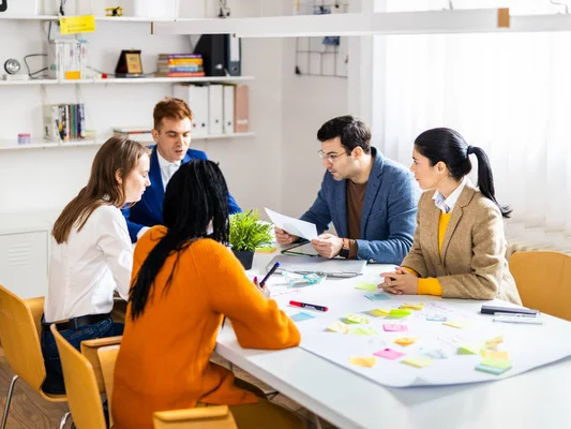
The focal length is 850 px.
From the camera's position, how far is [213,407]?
210 cm

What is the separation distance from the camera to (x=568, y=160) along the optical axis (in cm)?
386

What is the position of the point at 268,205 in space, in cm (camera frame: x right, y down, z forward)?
(-12, -6, 601)

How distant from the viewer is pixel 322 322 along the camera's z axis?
2.53 metres

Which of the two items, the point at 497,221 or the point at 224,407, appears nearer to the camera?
the point at 224,407

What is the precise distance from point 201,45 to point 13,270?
6.15 ft

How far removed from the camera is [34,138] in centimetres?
503

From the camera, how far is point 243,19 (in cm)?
318

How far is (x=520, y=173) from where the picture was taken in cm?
411

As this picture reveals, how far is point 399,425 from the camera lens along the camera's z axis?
6.13 ft

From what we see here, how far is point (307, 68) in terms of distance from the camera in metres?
5.57

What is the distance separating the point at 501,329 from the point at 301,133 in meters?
3.41

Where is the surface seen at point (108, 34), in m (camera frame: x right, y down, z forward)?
(-1.08, -1.10, 5.18)

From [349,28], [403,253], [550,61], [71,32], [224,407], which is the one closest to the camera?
[224,407]

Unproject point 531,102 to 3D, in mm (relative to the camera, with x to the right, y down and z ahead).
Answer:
(1160, -527, 4014)

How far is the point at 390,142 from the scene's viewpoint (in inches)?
191

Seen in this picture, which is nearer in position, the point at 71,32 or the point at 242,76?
the point at 71,32

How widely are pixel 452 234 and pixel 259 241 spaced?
70 centimetres

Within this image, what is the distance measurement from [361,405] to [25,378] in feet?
4.37

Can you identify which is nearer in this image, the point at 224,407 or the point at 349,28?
the point at 224,407

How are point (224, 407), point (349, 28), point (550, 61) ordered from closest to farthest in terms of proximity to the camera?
1. point (224, 407)
2. point (349, 28)
3. point (550, 61)

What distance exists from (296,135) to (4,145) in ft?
6.38

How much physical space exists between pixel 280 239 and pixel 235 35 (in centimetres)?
84
